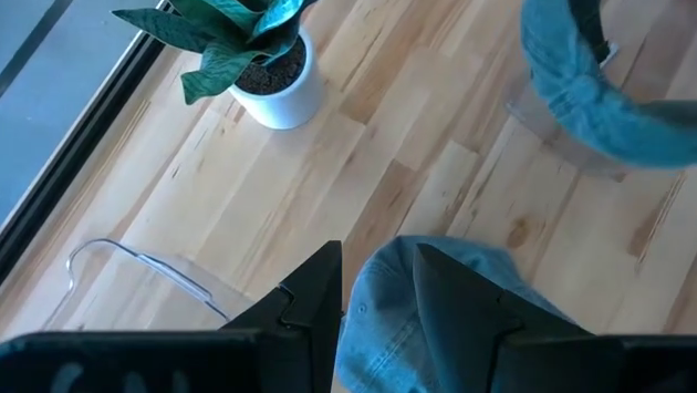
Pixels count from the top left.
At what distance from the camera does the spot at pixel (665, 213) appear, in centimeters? Somewhere near 35.9 cm.
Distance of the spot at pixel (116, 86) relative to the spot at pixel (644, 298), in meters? It comes to 0.631 m.
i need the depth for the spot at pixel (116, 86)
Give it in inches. Around 17.4 in.
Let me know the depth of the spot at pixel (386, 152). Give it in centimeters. Approximately 39.9 cm.
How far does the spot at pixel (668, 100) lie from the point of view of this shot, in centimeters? Depth: 34.4 cm.
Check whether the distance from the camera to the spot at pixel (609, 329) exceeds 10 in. Yes.
